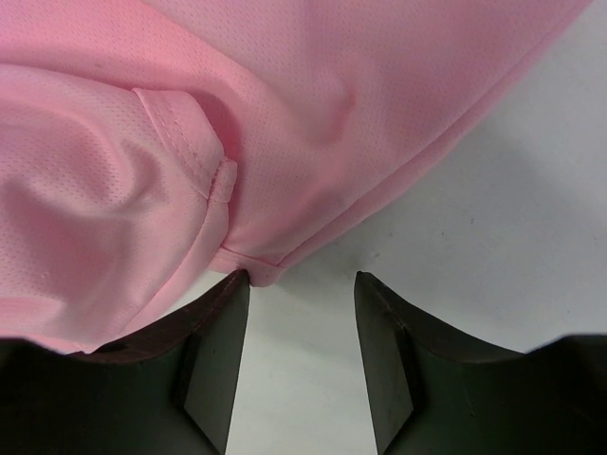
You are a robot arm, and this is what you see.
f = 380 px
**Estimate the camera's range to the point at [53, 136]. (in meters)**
0.100 m

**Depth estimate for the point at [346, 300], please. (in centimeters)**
16.4 cm

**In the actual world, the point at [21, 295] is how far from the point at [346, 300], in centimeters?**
11.6 cm

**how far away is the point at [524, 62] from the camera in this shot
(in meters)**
0.103 m

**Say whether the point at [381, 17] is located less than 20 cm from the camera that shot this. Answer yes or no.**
yes

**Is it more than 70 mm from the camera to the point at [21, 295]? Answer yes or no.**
yes

